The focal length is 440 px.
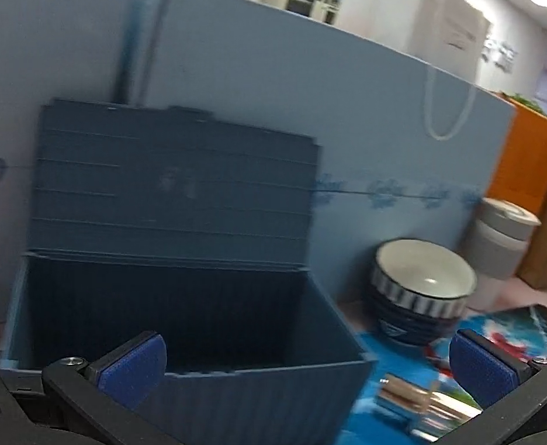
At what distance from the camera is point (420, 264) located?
43.9 cm

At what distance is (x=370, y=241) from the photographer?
0.452m

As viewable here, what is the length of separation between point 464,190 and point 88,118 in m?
0.435

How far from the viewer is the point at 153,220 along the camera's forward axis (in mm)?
282

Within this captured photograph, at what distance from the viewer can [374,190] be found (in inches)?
16.50

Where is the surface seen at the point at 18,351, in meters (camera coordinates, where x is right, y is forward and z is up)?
(-0.142, 0.204, -0.070)

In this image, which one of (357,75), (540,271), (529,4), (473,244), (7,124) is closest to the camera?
(7,124)

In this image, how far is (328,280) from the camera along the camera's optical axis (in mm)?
449

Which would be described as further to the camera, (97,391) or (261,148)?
(261,148)

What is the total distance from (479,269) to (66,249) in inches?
19.23

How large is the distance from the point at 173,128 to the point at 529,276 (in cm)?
67.2

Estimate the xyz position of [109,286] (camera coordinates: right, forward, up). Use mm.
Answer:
(-109, 274, -42)

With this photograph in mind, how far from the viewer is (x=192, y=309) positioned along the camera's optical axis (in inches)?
12.17

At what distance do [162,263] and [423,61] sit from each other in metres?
0.304

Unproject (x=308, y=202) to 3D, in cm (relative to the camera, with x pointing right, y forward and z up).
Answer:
(2.7, 33.6, 1.5)

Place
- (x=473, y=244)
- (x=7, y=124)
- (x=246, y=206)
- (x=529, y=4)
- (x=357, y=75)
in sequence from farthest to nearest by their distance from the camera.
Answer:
1. (x=529, y=4)
2. (x=473, y=244)
3. (x=357, y=75)
4. (x=246, y=206)
5. (x=7, y=124)

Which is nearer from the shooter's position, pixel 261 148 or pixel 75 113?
pixel 75 113

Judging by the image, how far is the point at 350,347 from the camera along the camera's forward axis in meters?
0.282

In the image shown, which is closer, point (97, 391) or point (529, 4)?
point (97, 391)

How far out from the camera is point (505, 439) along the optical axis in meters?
0.062

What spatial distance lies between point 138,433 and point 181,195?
230 millimetres

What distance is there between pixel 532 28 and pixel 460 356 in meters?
6.673

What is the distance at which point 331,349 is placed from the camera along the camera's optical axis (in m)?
0.304
